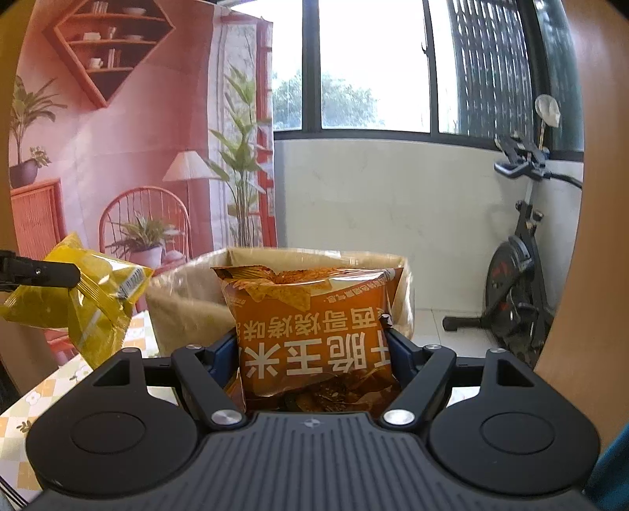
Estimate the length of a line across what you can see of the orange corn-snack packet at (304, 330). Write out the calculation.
Real size ≈ 6.1 cm
Edge pixels: (237, 332), (382, 328)
Apparent size = sqrt((382 - 237)^2 + (332 - 328)^2) = 145 px
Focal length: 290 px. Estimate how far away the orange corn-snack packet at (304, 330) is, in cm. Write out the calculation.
Depth = focal length * real size / apparent size = 290 * 6.1 / 145 = 12.2 cm
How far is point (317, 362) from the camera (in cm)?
11.2
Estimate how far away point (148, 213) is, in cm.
102.0
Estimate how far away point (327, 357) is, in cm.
11.3
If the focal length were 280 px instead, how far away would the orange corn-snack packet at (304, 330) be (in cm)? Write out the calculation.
Depth = focal length * real size / apparent size = 280 * 6.1 / 145 = 11.8 cm
